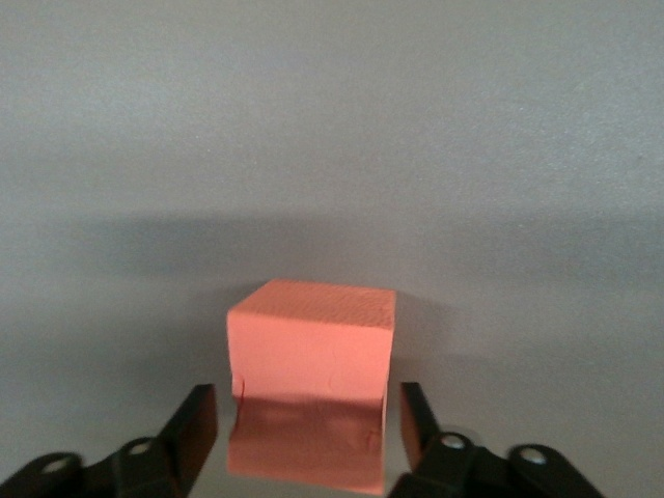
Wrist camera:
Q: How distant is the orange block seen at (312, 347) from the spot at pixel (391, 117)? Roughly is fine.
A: Roughly 103 mm
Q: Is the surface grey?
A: Yes, the surface is grey.
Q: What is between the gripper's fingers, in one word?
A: Block
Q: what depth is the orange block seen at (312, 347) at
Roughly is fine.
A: Roughly 140 mm
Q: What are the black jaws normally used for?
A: They are used for gripping and holding objects.
